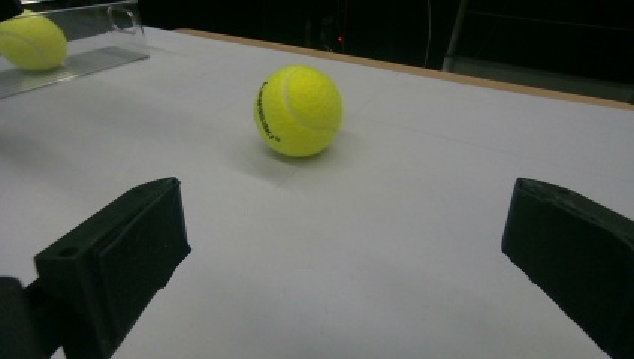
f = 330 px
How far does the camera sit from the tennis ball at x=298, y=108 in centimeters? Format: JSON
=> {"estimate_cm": 21.3}
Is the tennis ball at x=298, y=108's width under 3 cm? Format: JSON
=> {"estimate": false}
